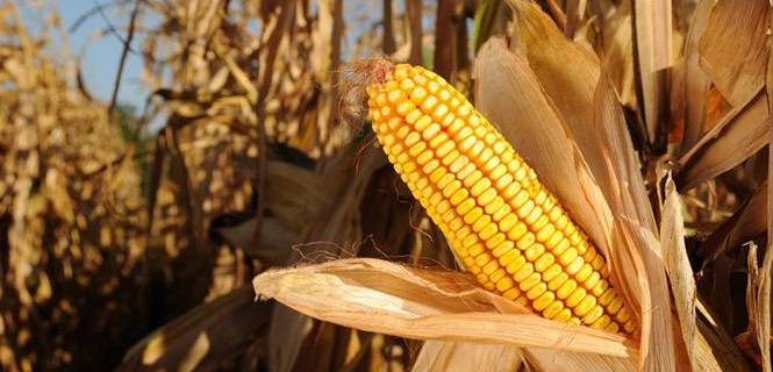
What's the span of the papery husk near (424, 307) along its longest direction in centimetres? Reply in plain English. Answer: Measured end to end, the papery husk near (424, 307) is approximately 17.5 cm.
camera to the papery husk near (424, 307) distance pls
Give it in centimetres. Reply in plain English. Answer: Seen from the camera, the papery husk near (424, 307) lies at a depth of 59.4 cm.
